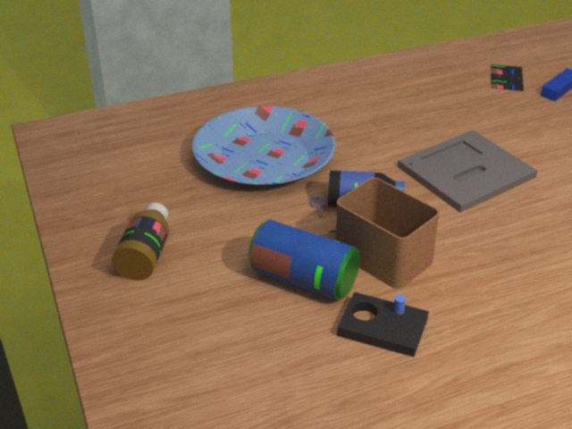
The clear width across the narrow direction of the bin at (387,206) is 7.3 centimeters.
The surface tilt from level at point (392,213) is 90°.
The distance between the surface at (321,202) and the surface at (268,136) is 18.7 centimeters.
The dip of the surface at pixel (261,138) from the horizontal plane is 1°.
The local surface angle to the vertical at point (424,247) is 0°.
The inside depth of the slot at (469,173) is 0.7 centimeters.
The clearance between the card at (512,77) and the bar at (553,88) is 3.0 centimeters.
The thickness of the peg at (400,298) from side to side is 1.3 centimeters.
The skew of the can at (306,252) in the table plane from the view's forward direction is 62°.
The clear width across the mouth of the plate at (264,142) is 20.2 centimeters.
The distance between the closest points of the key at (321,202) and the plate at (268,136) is 3.0 centimeters.
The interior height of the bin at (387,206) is 7.7 centimeters.
